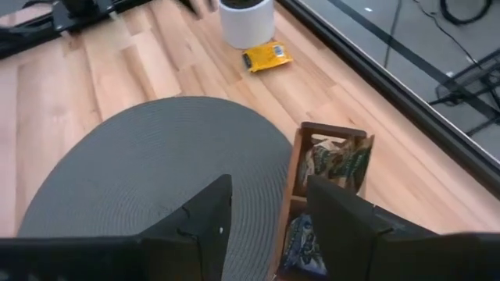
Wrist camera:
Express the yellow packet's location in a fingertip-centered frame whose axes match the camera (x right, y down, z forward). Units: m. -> [0.021, -0.162, 0.314]
